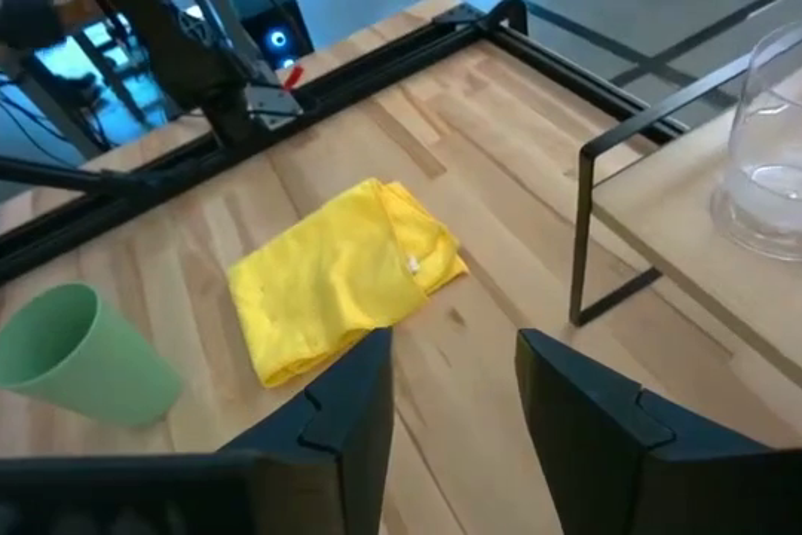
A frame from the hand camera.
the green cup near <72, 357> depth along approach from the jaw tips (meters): 0.19
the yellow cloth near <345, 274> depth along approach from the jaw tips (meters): 0.33
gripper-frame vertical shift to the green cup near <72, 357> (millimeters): 116 down
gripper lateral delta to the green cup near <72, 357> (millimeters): 248 to the left
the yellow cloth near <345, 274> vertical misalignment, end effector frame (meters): 0.11 down
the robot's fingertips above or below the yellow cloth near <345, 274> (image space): below
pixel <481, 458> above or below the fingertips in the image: below
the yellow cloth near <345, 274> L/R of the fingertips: left
